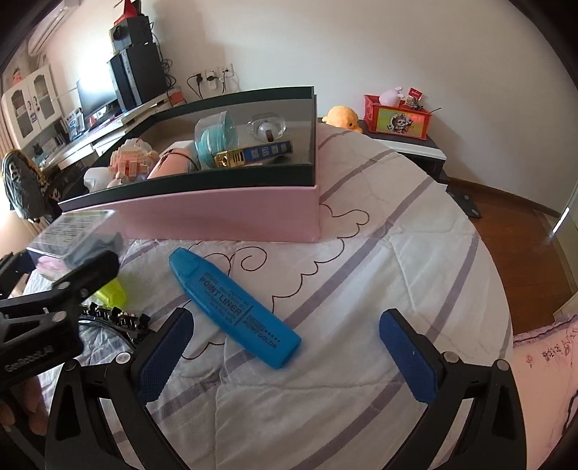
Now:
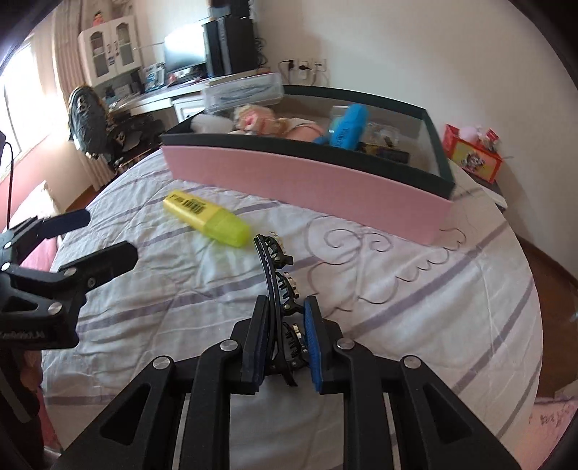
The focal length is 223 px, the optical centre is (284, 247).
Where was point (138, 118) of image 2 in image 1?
[68, 171]
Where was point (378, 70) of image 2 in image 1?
[285, 60]
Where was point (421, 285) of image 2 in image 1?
[307, 296]
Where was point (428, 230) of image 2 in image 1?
[305, 226]
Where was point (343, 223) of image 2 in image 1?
[213, 247]
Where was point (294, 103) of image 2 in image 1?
[181, 124]
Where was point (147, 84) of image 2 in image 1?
[71, 133]
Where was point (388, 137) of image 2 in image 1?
[269, 130]
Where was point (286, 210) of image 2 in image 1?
[163, 249]
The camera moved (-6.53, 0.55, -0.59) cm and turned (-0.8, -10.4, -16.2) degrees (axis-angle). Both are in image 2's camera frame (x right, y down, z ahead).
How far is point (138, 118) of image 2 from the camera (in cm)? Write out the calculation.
Same point in image 1: (68, 171)
Lens distortion: too large to triangulate
Estimated depth ≈ 117.0 cm
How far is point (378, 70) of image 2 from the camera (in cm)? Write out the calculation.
Same point in image 1: (285, 60)
Lens distortion: too large to triangulate
Estimated depth ≈ 82.9 cm
